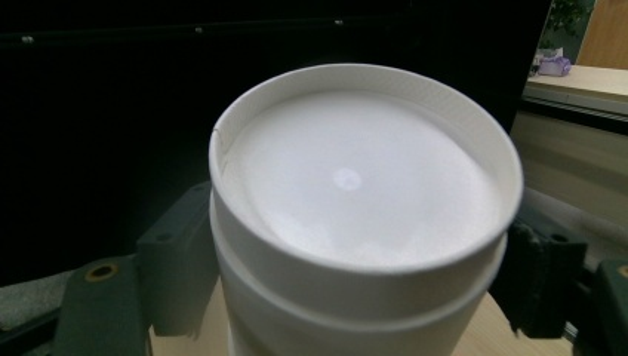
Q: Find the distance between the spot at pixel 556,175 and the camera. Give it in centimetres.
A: 143.1 cm
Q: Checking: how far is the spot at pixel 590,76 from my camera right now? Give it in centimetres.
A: 146.1 cm
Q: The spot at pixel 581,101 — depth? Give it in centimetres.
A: 122.6 cm
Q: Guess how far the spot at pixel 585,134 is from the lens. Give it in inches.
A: 50.7 in
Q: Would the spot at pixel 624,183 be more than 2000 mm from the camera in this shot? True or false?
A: false
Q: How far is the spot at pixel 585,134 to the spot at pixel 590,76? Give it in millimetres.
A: 375 mm
